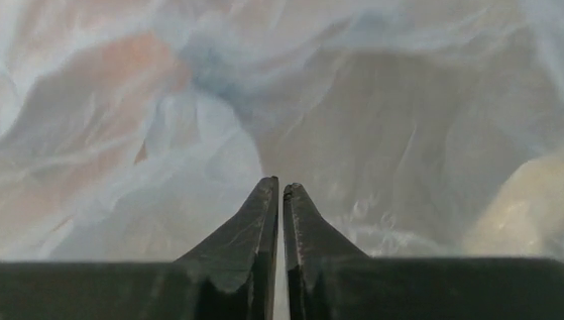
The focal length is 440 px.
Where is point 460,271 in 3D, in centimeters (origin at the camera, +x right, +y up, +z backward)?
(1.4, -0.9, -3.5)

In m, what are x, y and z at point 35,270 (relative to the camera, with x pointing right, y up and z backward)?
(-0.019, -0.008, -0.034)

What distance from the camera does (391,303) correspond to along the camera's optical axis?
0.110 feet

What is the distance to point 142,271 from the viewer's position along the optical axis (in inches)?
1.38

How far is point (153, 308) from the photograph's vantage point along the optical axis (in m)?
0.036

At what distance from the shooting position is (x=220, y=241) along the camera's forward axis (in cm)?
9.3

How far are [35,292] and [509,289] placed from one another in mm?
36

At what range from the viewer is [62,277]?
0.035m

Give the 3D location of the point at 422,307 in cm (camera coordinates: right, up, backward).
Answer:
(1.0, -1.1, -3.3)

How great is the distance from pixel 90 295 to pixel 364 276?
22mm

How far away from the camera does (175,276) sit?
39 mm

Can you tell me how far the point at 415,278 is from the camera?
35 millimetres

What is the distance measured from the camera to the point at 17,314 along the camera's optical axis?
0.033 metres

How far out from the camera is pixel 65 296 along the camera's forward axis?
0.033 meters
